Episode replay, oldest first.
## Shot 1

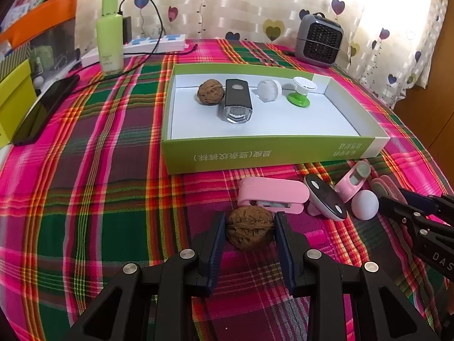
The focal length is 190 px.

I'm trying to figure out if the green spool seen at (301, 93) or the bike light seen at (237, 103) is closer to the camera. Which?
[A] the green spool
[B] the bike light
B
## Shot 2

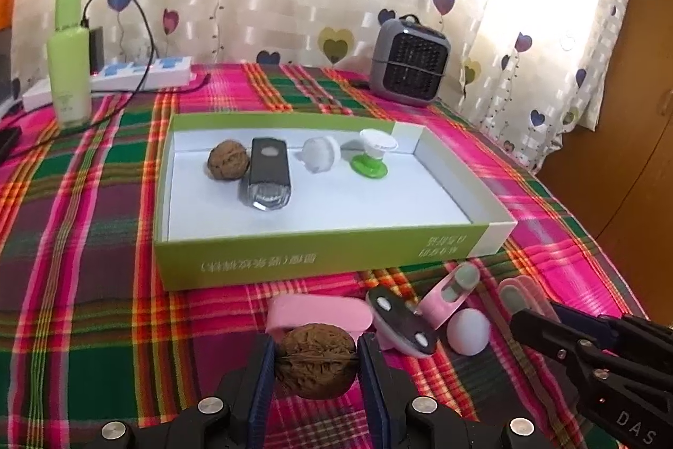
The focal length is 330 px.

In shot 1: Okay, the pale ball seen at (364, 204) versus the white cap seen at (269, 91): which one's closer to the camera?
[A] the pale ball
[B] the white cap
A
